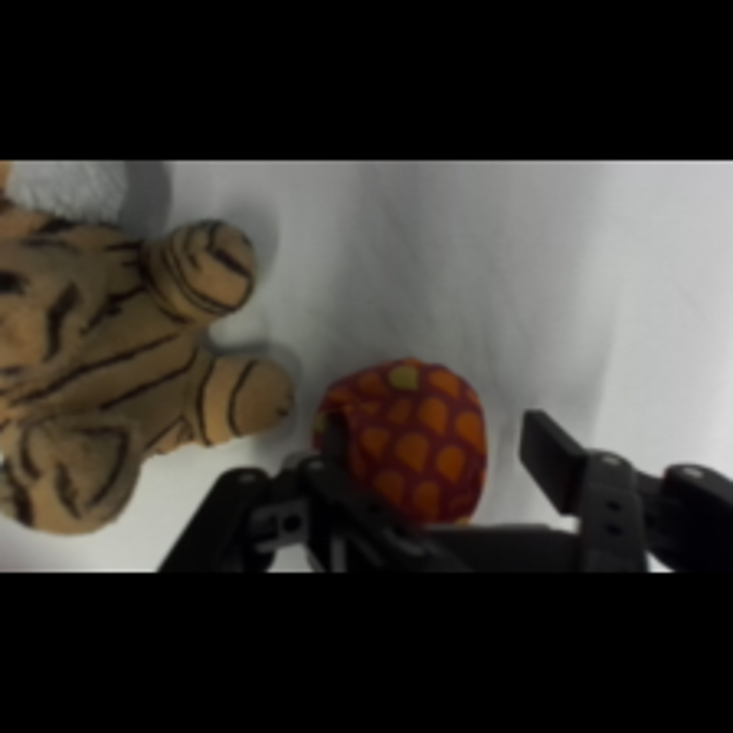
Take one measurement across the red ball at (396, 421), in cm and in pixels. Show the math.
Actual size: about 6.1 cm
Edges: (339, 380), (482, 483)
Size in the image = sqrt((482 - 339)^2 + (483 - 380)^2) = 176 px
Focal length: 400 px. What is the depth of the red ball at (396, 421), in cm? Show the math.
Depth = focal length * actual size / size in the image = 400 * 6.1 / 176 = 13.9 cm
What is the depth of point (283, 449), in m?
0.16
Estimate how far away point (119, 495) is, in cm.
9.0
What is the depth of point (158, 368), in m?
0.13
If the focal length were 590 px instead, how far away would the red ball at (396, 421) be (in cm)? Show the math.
Depth = focal length * actual size / size in the image = 590 * 6.1 / 176 = 20.4 cm
